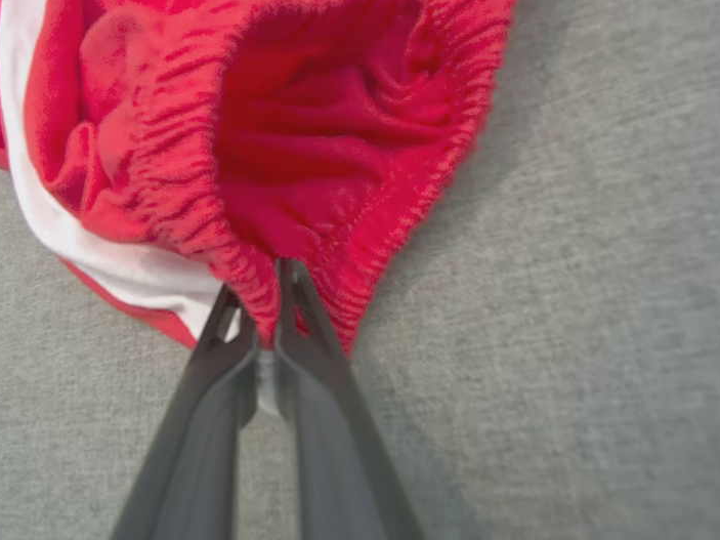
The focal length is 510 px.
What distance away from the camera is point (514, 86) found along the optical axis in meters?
0.116

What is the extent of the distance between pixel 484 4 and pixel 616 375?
0.071 m

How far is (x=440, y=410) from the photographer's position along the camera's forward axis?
0.326 ft

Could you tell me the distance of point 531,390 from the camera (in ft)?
0.315

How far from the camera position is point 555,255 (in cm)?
10.2

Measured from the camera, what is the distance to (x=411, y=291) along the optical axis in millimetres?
108

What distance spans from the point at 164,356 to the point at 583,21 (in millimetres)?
123

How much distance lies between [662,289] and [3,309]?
0.179 meters

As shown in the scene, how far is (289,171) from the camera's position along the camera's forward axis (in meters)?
0.112

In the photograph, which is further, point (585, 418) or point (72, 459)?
point (72, 459)

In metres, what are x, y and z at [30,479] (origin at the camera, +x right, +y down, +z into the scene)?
(-0.090, 0.059, 0.127)

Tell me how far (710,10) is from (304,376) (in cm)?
10.6

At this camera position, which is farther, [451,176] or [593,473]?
[451,176]

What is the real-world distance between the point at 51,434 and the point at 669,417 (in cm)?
13.8

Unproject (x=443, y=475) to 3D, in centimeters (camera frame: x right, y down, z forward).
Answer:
(1.4, 3.6, 9.6)

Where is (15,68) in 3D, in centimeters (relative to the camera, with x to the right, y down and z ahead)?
(-11.2, -6.7, 14.4)

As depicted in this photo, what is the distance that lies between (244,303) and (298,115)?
0.046 meters

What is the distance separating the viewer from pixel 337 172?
0.113 m

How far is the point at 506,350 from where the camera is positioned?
0.099 meters

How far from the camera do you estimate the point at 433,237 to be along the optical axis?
0.362ft

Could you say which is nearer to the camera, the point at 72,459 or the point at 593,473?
the point at 593,473
